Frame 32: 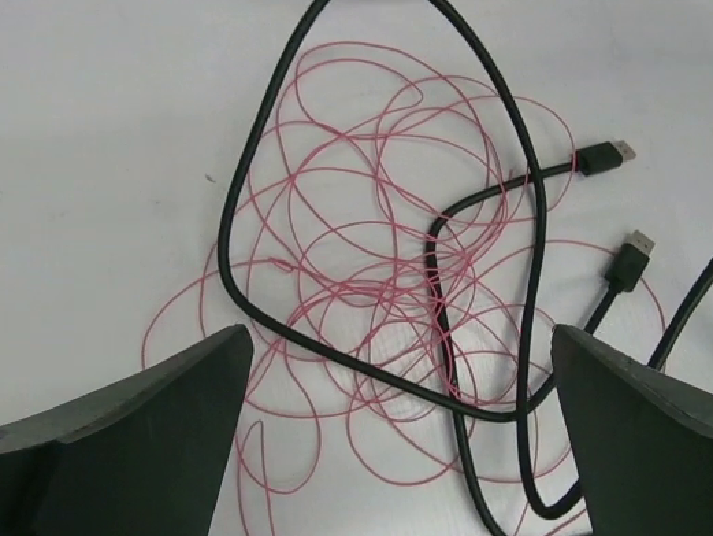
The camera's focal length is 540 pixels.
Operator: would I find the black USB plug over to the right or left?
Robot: Right.
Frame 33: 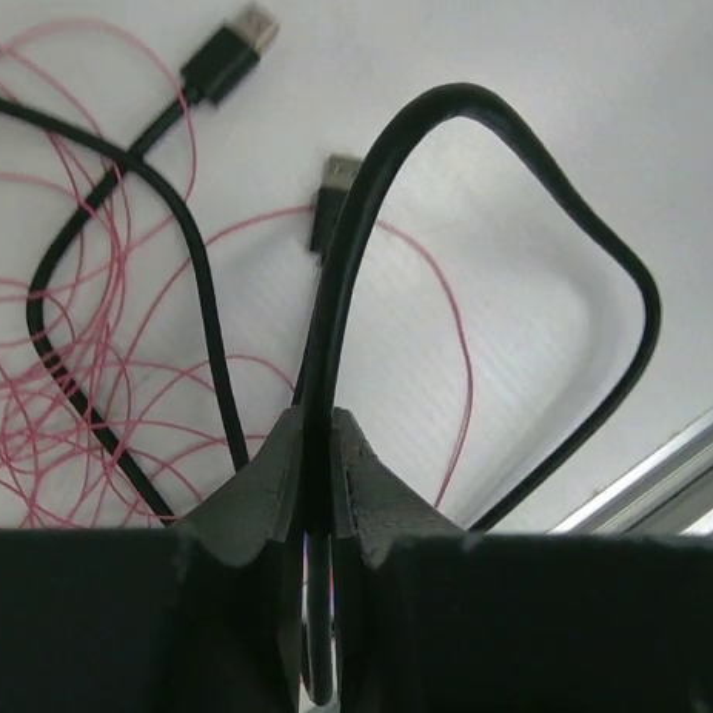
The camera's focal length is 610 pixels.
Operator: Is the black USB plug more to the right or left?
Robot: Left.
